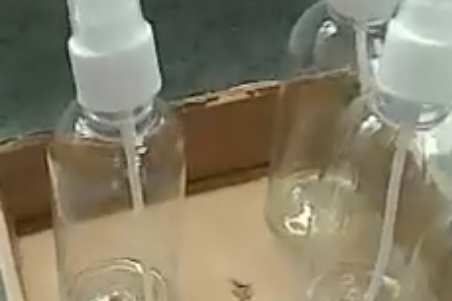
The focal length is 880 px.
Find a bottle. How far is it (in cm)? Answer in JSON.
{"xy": [114, 152], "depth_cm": 24.8}
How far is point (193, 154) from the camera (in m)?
0.348
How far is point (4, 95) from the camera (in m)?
0.398
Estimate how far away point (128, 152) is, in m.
0.249
